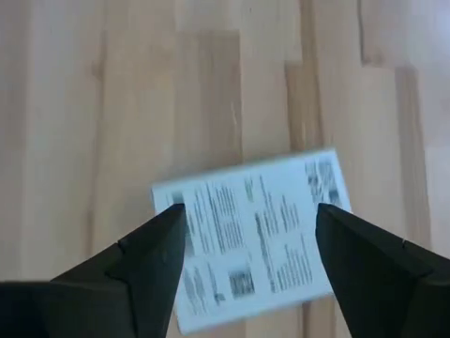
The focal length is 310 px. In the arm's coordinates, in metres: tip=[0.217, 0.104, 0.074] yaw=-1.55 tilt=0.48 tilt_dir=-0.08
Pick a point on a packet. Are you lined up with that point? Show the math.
Packet: pixel (253, 238)
Where the gripper would land: (239, 213)
Gap right in the image ≈ 0.009 m
Gap up in the image ≈ -0.015 m
Image right, in the arm's axes = (cos(yaw), sin(yaw)) = (cos(-1.55), sin(-1.55)) = (0.021, -1.000)
Image up, in the arm's axes = (-sin(yaw), cos(yaw)) = (1.000, 0.021)
Move = gap right · image right + gap up · image up = 0.009 · (0.021, -1.000) + (-0.015) · (1.000, 0.021) = (-0.015, -0.009) m
Goal = tip + move = (0.217, 0.104) + (-0.015, -0.009) = (0.202, 0.095) m
Length of the move = √((-0.015)² + (-0.009)²) = 0.017 m
Lined up (within 0.02 m)? 0.017 < 0.02, so yes
